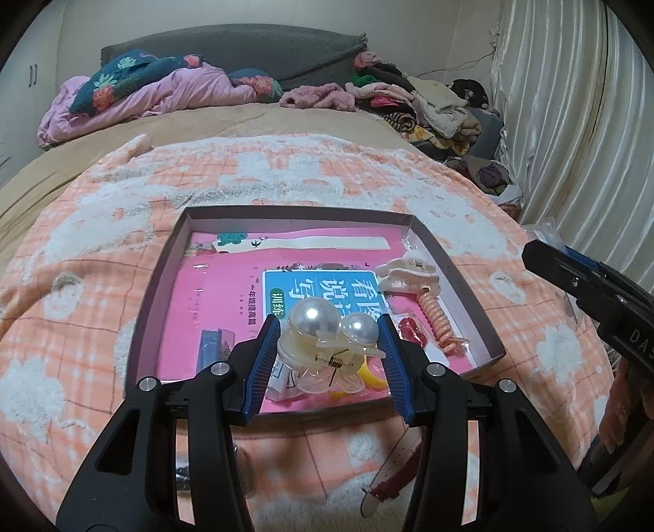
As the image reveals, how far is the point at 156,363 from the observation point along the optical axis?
0.157m

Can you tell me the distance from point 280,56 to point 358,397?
2037 millimetres

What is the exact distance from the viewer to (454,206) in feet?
1.594

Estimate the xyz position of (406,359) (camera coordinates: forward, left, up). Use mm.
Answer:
(84, -29, -36)

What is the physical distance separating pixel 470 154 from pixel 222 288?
189.0cm

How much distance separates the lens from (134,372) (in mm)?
123

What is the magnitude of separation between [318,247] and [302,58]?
1864 millimetres

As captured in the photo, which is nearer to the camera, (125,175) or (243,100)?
(125,175)

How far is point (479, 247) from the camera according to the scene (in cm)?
37.6

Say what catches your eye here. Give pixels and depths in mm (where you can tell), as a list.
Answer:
- yellow ring (374, 379)
- orange checked blanket (82, 327)
- peach spiral hair tie (435, 319)
- red watch strap (393, 475)
- shallow box (153, 295): 177 mm

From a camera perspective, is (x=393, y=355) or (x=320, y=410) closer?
(x=393, y=355)

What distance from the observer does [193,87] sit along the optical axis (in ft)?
3.010

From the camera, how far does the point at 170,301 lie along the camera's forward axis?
0.205m

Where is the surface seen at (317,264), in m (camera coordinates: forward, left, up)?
(0.277, 0.010, -0.004)

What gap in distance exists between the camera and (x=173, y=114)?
0.901 meters

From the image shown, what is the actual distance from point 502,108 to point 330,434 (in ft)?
6.964

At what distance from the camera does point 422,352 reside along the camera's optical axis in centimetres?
8.7

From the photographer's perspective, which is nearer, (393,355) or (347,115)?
(393,355)
